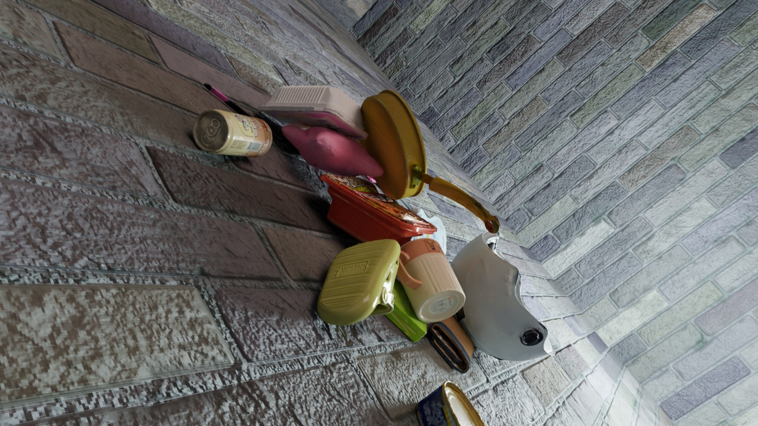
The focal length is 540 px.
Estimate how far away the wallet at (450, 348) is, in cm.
90.6
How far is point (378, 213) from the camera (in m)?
0.864
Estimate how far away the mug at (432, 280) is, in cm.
82.7
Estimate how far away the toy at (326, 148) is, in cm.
98.5
